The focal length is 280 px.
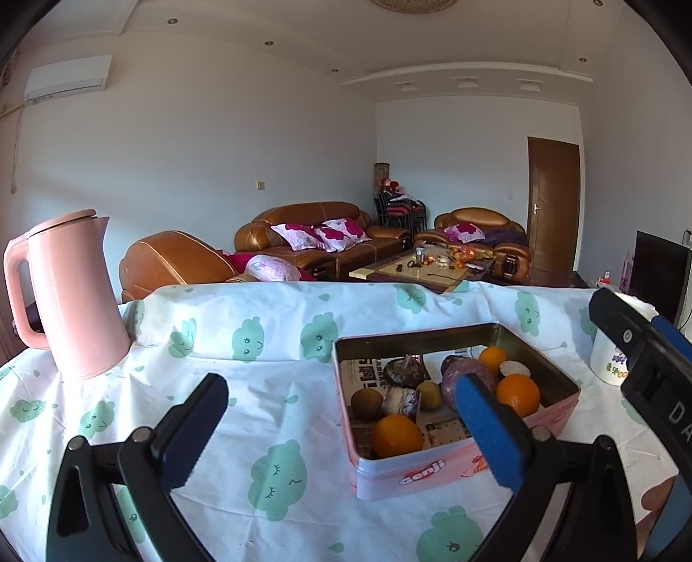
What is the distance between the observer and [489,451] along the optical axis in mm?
66

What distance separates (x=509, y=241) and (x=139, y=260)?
12.405 feet

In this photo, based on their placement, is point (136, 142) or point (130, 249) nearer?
point (130, 249)

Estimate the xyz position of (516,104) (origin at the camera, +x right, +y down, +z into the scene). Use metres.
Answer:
(2.669, -2.814, 3.009)

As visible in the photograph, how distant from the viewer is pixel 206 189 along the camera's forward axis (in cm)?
223.1

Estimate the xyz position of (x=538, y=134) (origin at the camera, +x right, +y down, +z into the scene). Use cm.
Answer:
(295.5, -230.4, 299.3)

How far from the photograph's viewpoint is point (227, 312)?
0.335m

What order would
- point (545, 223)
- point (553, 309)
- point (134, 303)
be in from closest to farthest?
point (553, 309) < point (134, 303) < point (545, 223)

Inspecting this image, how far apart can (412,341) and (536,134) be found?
181.01 inches

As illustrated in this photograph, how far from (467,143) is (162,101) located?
13.551ft

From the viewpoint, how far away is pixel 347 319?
1.051 feet

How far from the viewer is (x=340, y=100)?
354.0cm

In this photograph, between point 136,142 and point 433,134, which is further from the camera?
point 433,134

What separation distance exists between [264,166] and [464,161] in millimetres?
3025

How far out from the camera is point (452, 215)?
380.2cm

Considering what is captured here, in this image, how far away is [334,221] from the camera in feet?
10.293

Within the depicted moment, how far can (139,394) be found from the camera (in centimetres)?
21.0

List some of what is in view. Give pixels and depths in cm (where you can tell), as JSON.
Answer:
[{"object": "pink tin box", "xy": [443, 473], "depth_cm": 13.8}, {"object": "kiwi", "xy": [367, 402], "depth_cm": 20.5}, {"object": "pink kettle", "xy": [76, 296]}, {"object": "purple round fruit", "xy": [473, 369]}]
